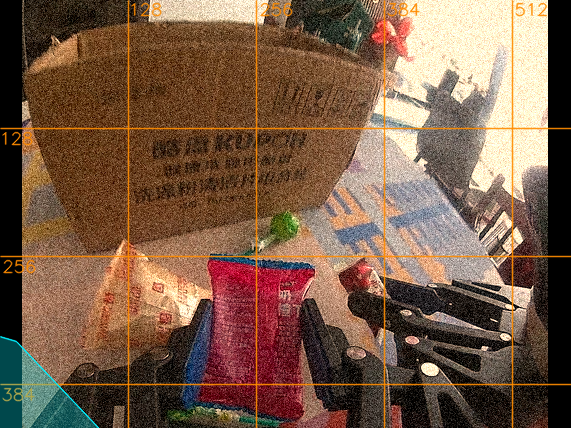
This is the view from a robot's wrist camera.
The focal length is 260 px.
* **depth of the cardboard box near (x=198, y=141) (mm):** 138
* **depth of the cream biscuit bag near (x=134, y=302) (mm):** 110
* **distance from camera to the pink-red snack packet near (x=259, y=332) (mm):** 105
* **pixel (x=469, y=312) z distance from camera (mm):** 135
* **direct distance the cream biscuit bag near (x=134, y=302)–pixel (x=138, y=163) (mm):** 79
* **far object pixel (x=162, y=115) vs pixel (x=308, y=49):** pixel (x=308, y=49)
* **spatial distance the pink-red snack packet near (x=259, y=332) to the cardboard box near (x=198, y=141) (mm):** 108
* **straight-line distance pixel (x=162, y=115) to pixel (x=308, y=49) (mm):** 192
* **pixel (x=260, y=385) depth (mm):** 91
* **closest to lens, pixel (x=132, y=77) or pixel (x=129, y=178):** pixel (x=132, y=77)
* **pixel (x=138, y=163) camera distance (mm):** 128
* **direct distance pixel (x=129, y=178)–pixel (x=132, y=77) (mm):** 63
